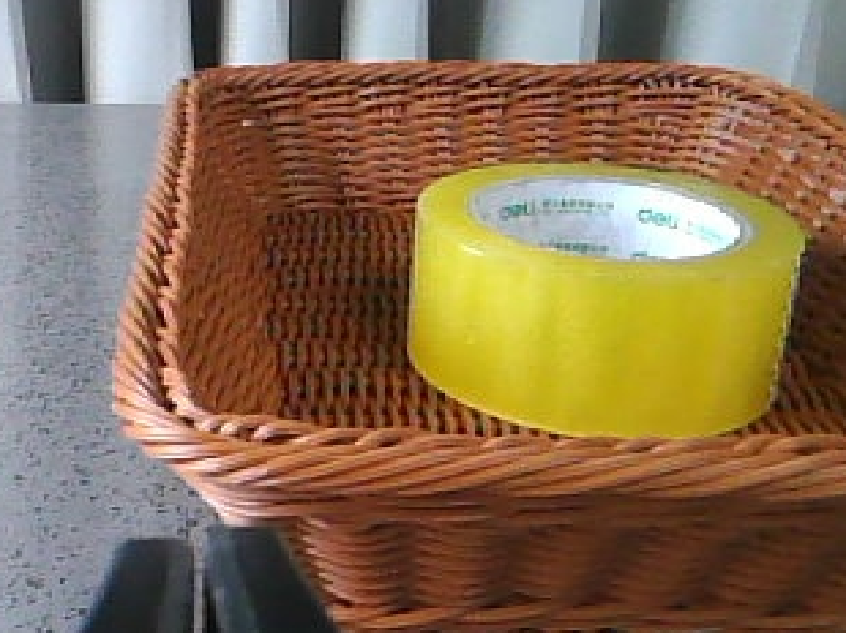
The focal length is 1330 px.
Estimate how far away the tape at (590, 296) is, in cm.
36.8
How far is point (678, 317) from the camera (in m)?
0.353
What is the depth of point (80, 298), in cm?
50.0
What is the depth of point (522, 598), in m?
0.290
